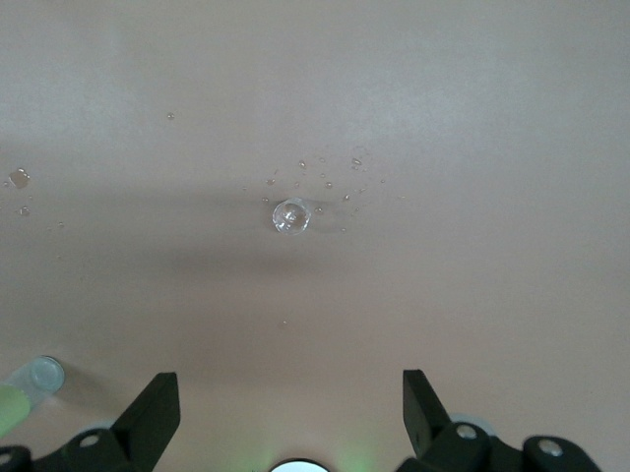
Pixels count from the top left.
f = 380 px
**Question:** how far apart the tall yellow-green bottle located at [31, 383] and the spot at [514, 33]
I need it in meters. Return JSON.
**Answer:** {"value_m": 0.935}

**Question:** how far apart the spot at [31, 99] and the spot at [604, 131]
I need it in meters. Return JSON.
**Answer:** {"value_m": 0.863}

**Question:** how far apart the spot at [105, 244] and the spot at [169, 288]
I need it in meters. Return JSON.
**Answer:** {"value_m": 0.128}

**Question:** how far apart the spot at [361, 329] and the spot at [169, 278]
I need it in meters. Return JSON.
**Answer:** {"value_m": 0.335}

**Question:** Need depth of the tall yellow-green bottle located at [31, 383] from the camera. I need it in meters. Return JSON.
**Answer:** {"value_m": 0.640}

**Question:** How far away from the viewer does the spot at [169, 278] sit in meters? Return JSON.
**Answer:** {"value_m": 0.641}

**Question:** depth of the spot at [169, 288]
I need it in meters. Return JSON.
**Answer:** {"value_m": 0.645}

